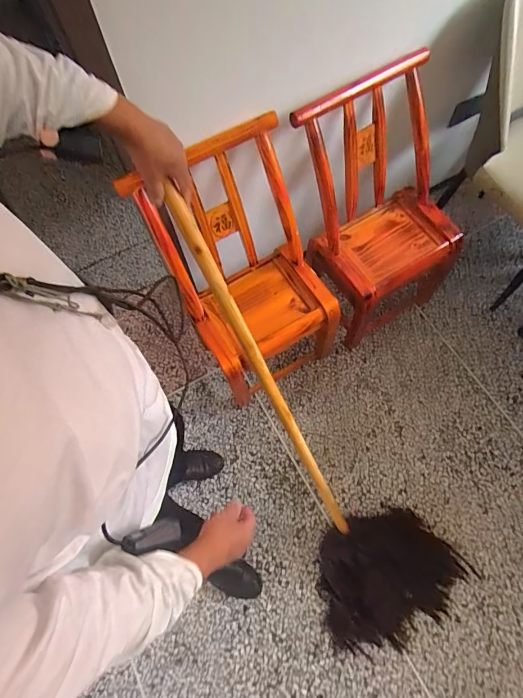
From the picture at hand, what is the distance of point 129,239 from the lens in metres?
2.531

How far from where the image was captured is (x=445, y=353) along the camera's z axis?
173.9cm

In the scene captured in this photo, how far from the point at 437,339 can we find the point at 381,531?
891 millimetres

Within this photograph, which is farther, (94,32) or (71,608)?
(94,32)

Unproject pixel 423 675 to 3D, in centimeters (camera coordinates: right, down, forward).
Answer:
(51.1, 102.7, 121.5)

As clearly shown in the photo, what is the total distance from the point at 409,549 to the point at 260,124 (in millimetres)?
1498

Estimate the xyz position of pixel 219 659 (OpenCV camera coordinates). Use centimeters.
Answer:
(-13.7, 101.5, 126.3)

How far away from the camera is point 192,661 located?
1.277 m

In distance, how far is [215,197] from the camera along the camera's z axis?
117.4cm

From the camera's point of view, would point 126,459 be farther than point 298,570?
No

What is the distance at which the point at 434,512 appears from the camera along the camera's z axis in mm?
1393

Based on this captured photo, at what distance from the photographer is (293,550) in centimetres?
134.8

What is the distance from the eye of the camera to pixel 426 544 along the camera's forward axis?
1359 millimetres

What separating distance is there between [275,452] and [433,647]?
0.791 meters

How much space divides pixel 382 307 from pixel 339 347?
0.329m

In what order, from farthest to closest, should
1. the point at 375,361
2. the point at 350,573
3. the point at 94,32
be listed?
the point at 375,361 > the point at 350,573 > the point at 94,32

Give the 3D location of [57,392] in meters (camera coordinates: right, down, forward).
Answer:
(-0.172, 0.036, 0.325)

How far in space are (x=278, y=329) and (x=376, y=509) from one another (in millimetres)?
746

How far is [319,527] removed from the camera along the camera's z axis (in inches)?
53.72

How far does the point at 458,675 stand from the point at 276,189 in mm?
1640

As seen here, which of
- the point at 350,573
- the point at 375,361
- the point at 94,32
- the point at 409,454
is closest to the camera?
the point at 94,32

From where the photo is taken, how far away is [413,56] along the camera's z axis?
1.955m

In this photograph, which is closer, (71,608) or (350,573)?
(71,608)
